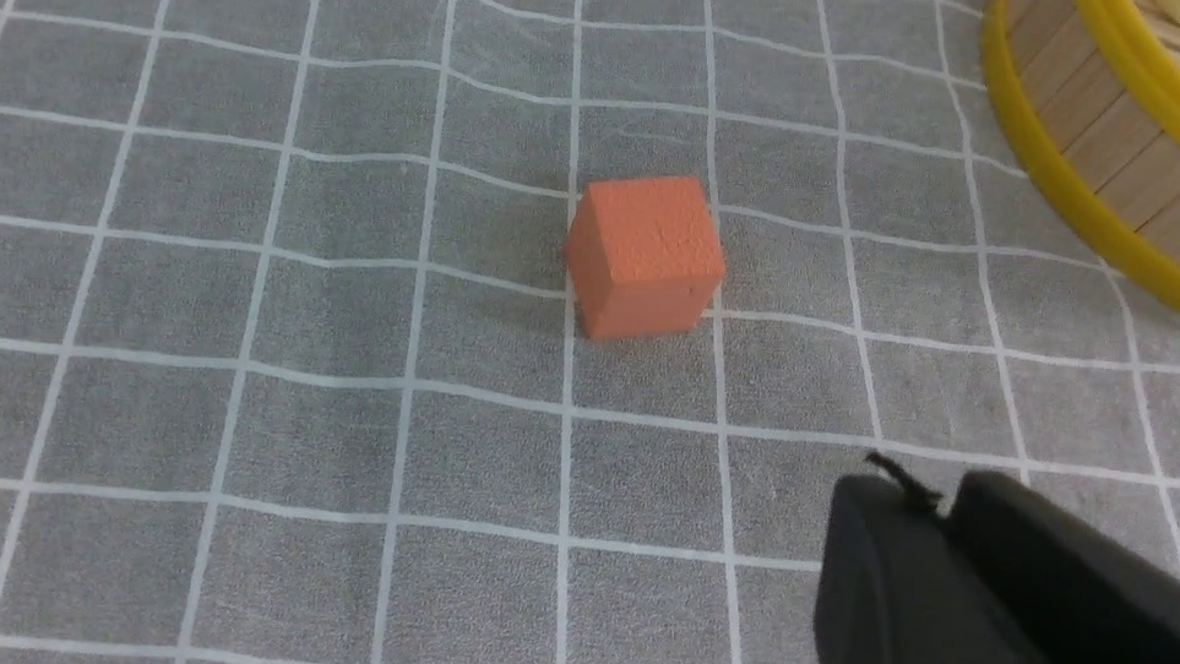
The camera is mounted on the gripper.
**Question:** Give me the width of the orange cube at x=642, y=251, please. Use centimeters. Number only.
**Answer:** 4.7

